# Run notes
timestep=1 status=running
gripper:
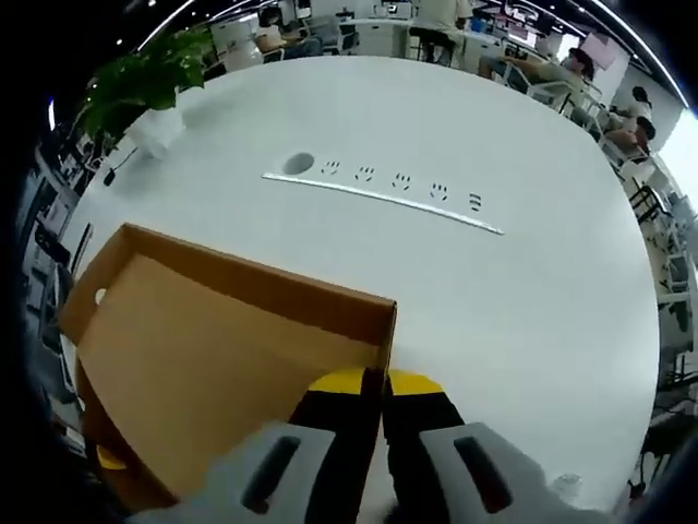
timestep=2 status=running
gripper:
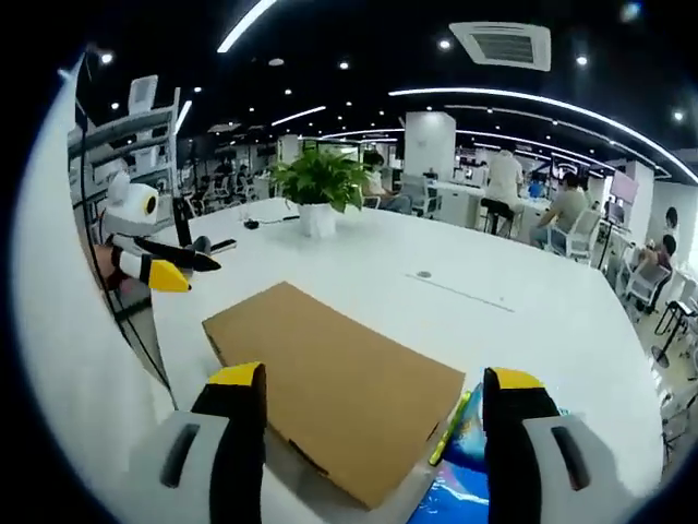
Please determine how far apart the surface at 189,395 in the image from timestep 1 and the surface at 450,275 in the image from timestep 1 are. 24.0cm.
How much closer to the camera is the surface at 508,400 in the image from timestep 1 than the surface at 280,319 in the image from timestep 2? 12.4cm.
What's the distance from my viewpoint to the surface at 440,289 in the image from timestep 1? 18.7cm.
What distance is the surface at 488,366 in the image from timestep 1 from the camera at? 15.9cm.
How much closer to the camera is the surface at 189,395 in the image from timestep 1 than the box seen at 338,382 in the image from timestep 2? 7.5cm.
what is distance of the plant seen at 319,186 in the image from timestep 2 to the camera 72.9cm.
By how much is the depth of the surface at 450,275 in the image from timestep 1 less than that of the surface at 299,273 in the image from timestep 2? 38.4cm.
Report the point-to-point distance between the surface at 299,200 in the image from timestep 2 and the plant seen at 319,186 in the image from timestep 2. 9.0cm.
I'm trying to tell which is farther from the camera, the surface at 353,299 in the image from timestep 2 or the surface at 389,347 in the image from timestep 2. The surface at 353,299 in the image from timestep 2.
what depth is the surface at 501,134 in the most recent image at 452.2cm.
